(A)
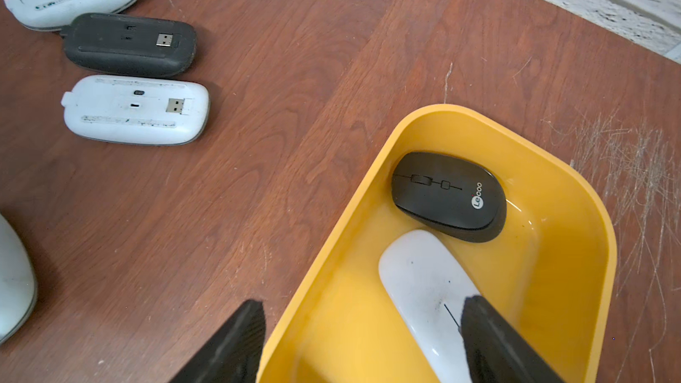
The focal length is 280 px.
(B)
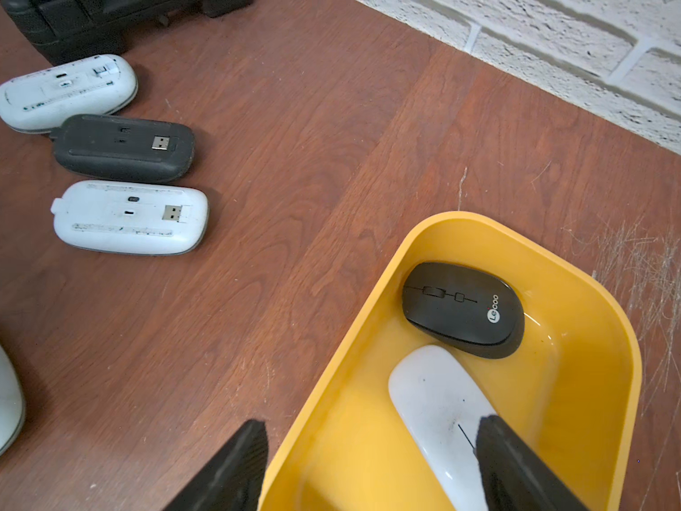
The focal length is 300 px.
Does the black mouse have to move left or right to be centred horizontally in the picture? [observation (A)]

Left

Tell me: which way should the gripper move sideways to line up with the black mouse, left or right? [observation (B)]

Right

